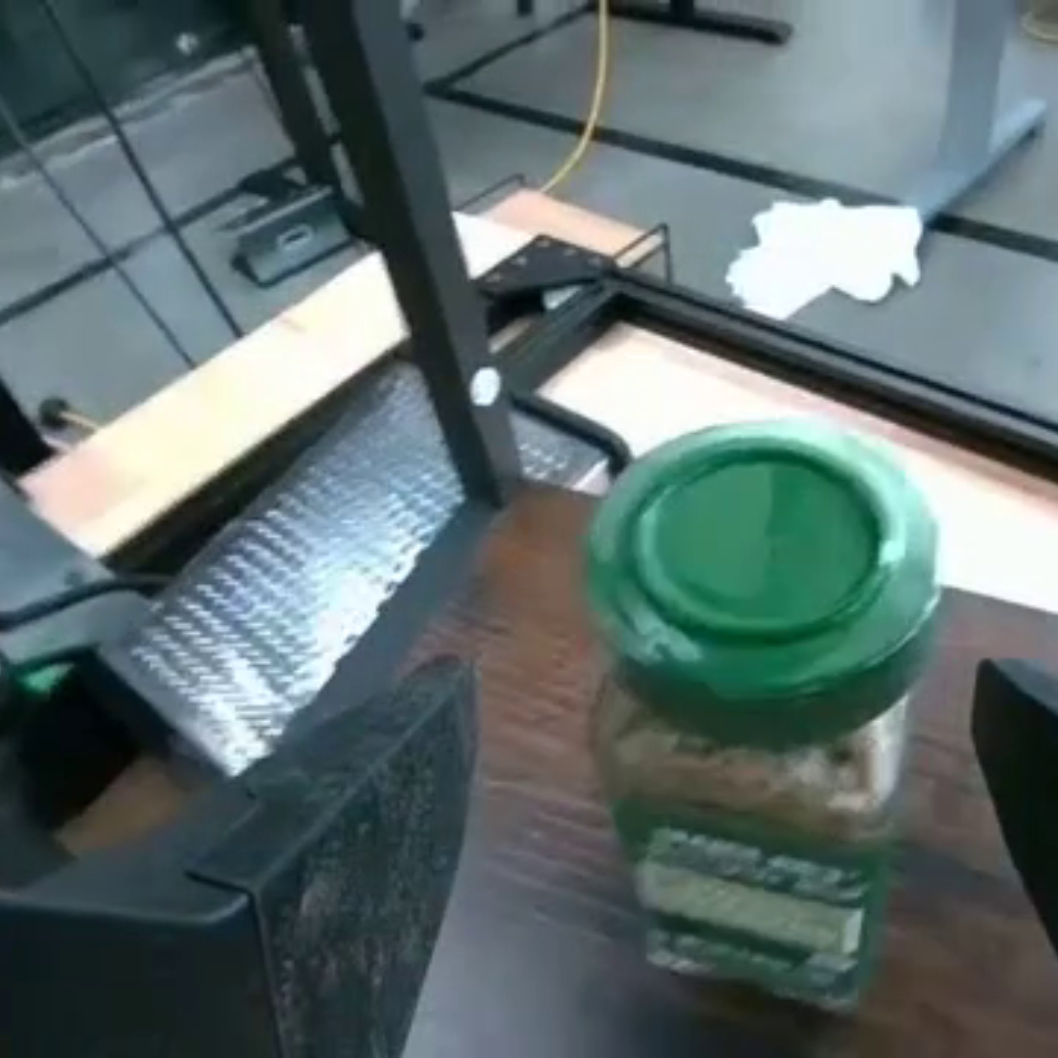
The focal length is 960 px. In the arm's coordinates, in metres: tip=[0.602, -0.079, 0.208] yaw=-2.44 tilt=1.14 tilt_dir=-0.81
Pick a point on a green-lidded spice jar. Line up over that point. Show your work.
Green-lidded spice jar: pixel (756, 706)
Where the gripper would land: (733, 699)
Error right in the image ≈ 0.002 m
Error up in the image ≈ -0.002 m
Image right, in the arm's axes = (cos(yaw), sin(yaw)) = (cos(-2.44), sin(-2.44)) = (-0.764, -0.645)
Image up, in the arm's axes = (-sin(yaw), cos(yaw)) = (0.645, -0.764)
Move = error right × image right + error up × image up = 0.002 × (-0.764, -0.645) + (-0.002) × (0.645, -0.764) = (-0.003, 0.000) m
Target = tip + move = (0.602, -0.079) + (-0.003, 0.000) = (0.599, -0.079) m
Distance to move = √((-0.003)² + 0.000²) = 0.003 m
Lined up before the move (within 0.02 m)? 0.003 < 0.02, so yes
